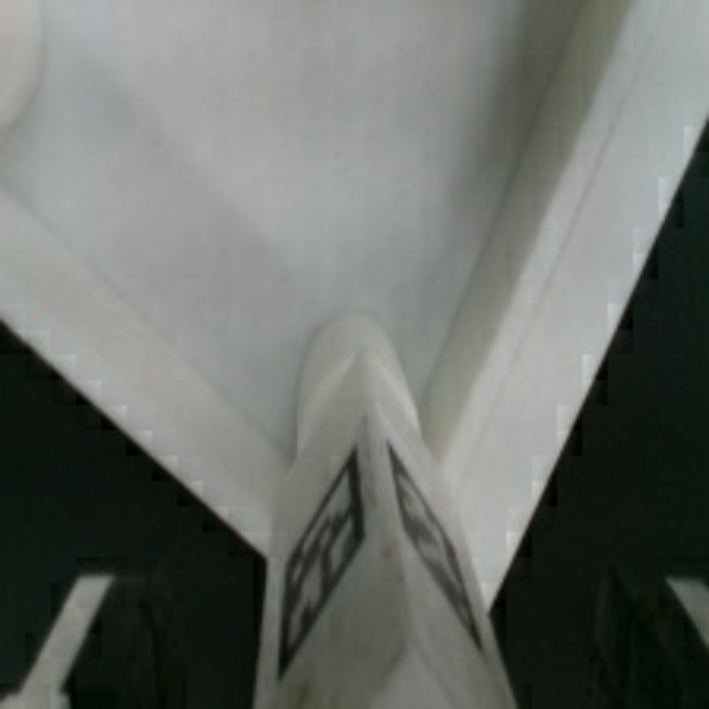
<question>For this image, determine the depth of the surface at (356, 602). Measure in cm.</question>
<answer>Estimated at 7.2 centimeters.</answer>
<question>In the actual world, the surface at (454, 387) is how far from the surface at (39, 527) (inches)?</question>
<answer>approx 5.1 inches</answer>
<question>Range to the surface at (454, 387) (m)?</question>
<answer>Depth: 0.142 meters.</answer>
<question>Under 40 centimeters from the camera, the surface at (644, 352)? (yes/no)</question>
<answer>yes</answer>
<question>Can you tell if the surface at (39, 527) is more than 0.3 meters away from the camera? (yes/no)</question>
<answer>no</answer>
